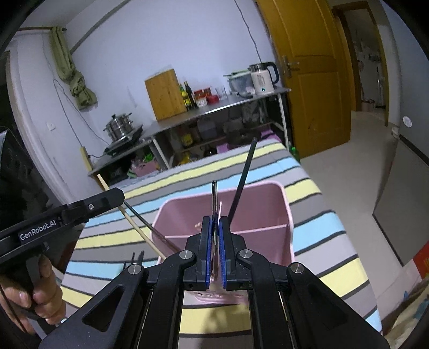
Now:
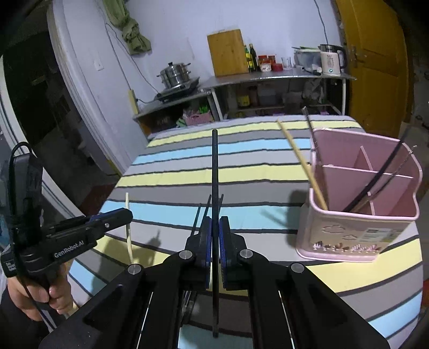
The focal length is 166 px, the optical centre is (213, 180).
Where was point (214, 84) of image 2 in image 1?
[156, 130]
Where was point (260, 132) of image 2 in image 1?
[178, 183]
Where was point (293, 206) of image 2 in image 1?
hidden
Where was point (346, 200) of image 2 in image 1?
hidden
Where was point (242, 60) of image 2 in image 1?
[179, 99]
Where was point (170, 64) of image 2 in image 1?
[113, 116]
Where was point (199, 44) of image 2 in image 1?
[139, 91]
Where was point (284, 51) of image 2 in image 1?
[218, 80]
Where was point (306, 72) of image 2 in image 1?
[240, 98]
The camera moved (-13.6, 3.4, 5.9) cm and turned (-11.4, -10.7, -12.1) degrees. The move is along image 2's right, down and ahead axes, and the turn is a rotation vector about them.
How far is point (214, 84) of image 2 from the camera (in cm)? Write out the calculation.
Same point in image 1: (156, 130)
Lens distortion: too large to triangulate
Depth ≈ 107.7 cm
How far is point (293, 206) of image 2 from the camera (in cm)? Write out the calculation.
Same point in image 1: hidden, so can't triangulate
Depth ≈ 25.2 cm
